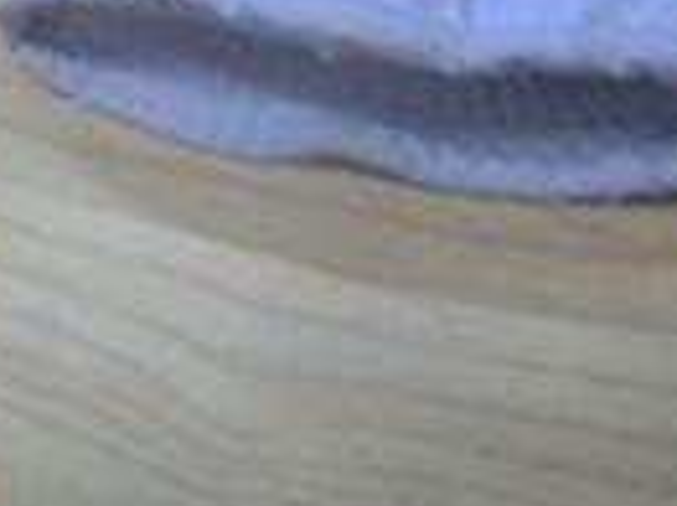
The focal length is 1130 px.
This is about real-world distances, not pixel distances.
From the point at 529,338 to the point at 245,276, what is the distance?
0.134 ft

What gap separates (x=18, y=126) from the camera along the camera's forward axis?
0.605ft

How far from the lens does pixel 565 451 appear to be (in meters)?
0.141

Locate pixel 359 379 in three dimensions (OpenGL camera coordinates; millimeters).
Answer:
(2, -17, -150)

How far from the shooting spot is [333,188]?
170 mm

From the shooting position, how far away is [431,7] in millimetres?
144

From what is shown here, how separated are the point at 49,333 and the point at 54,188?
27 millimetres

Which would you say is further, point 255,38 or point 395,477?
point 255,38

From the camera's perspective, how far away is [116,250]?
0.167m

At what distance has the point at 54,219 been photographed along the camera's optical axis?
0.171 meters

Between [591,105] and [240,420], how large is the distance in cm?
6.4

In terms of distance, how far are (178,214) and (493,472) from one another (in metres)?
0.062

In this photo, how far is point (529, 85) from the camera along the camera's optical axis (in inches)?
6.10

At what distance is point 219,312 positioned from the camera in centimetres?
15.8

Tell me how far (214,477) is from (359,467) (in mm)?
18

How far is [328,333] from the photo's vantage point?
0.508 ft

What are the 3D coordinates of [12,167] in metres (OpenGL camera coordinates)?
(-0.053, 0.014, -0.179)

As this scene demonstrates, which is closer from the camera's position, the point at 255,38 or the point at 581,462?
the point at 581,462

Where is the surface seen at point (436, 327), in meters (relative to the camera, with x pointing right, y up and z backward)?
(0.013, -0.010, -0.154)
